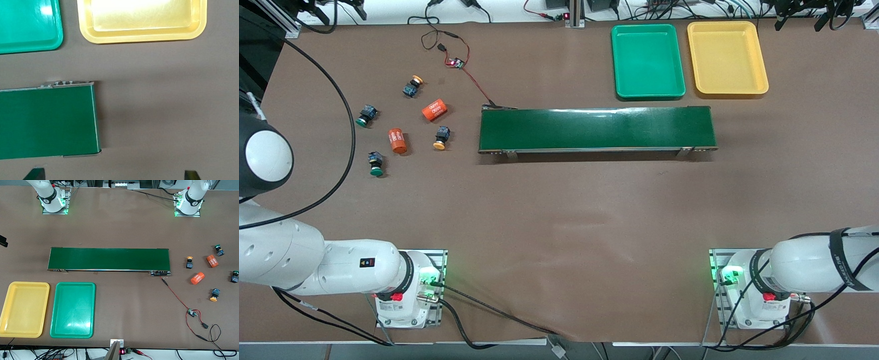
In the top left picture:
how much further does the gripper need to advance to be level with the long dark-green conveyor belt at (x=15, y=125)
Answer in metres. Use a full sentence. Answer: The forward distance from the fingertips along the gripper's pointing direction to the long dark-green conveyor belt at (x=15, y=125) is 0.330 m.
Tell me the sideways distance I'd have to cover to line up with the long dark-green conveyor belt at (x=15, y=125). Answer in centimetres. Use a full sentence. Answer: To be in line with the long dark-green conveyor belt at (x=15, y=125), the fingertips should slide 23.2 cm left.
